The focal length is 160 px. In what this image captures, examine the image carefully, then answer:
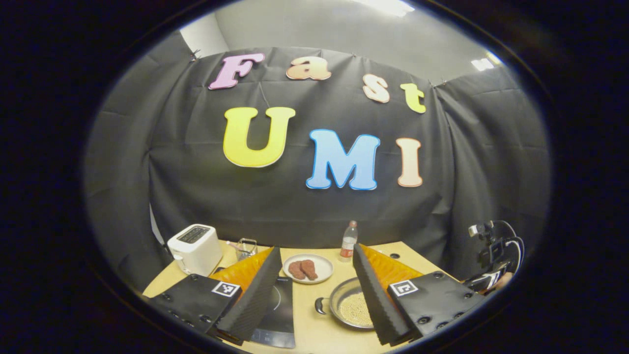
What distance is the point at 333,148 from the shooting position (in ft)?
2.35

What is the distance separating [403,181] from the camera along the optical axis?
2.455ft

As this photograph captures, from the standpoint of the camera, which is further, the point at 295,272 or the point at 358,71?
the point at 358,71

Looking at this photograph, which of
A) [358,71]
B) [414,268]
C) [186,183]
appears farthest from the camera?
[358,71]

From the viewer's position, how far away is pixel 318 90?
68.9cm

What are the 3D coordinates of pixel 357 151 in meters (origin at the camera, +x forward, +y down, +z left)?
(0.728, -0.155, -0.210)

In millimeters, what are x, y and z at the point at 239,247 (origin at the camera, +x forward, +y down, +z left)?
(531, 312, 307)

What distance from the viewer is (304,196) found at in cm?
72.7

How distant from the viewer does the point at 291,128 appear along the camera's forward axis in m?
0.69

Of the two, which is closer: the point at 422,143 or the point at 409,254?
the point at 409,254

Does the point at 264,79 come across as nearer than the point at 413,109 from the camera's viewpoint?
Yes

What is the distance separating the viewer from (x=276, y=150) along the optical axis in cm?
67.7

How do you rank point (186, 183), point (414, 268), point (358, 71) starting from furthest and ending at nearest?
1. point (358, 71)
2. point (186, 183)
3. point (414, 268)

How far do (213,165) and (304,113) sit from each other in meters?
0.53

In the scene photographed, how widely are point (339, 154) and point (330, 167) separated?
0.268ft

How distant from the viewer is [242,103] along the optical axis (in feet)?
2.10

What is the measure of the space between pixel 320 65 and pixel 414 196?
102.6 cm

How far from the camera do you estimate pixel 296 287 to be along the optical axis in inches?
17.50

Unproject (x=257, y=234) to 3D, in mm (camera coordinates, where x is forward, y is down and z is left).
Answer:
(726, 321, 295)

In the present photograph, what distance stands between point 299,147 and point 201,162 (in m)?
0.50

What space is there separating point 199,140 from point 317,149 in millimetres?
602

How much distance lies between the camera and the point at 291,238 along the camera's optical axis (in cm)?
74.8

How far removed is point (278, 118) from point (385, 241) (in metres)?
0.95
